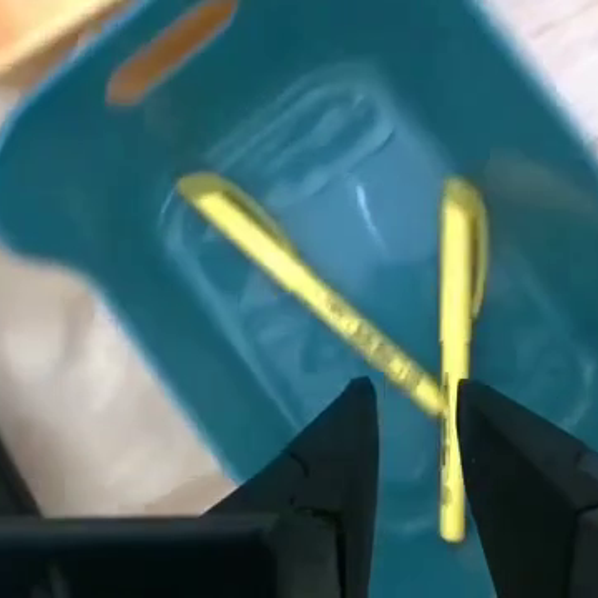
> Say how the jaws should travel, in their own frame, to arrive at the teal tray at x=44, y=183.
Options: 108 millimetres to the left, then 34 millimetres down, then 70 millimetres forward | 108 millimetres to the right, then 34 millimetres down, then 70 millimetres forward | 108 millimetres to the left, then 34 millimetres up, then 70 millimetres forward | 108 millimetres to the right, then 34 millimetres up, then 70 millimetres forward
108 millimetres to the left, then 34 millimetres up, then 70 millimetres forward
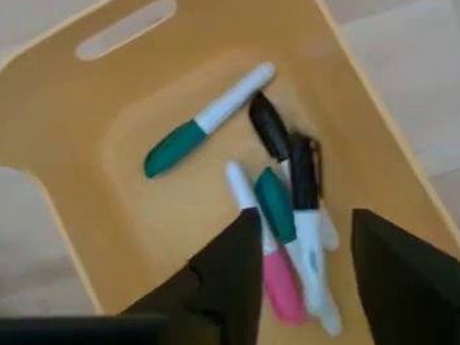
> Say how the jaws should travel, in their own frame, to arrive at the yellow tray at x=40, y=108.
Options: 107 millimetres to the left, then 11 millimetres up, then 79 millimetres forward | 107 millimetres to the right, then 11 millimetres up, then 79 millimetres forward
107 millimetres to the left, then 11 millimetres up, then 79 millimetres forward
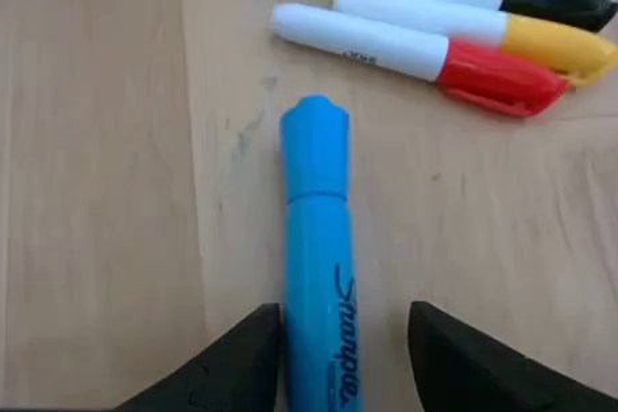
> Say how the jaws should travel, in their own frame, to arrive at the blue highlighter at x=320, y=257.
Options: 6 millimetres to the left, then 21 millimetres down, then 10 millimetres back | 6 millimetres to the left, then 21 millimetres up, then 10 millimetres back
6 millimetres to the left, then 21 millimetres up, then 10 millimetres back
